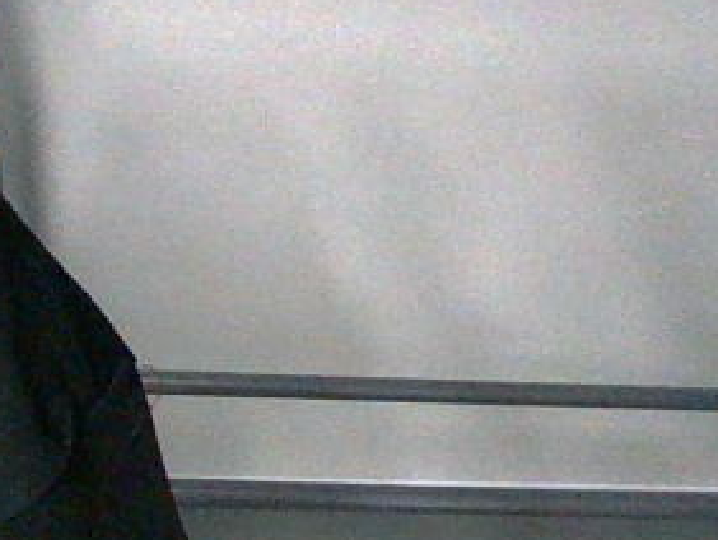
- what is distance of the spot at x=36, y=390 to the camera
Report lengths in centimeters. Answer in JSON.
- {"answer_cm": 27.6}
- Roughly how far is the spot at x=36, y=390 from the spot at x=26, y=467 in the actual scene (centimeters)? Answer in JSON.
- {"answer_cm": 2.2}
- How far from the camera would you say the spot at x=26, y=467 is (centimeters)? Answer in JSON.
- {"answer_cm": 27.4}
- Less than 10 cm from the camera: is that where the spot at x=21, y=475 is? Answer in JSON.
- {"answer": false}
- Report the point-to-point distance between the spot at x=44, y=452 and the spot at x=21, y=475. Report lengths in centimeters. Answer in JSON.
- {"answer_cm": 0.9}
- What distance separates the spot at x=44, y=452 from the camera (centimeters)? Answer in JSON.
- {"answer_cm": 27.7}
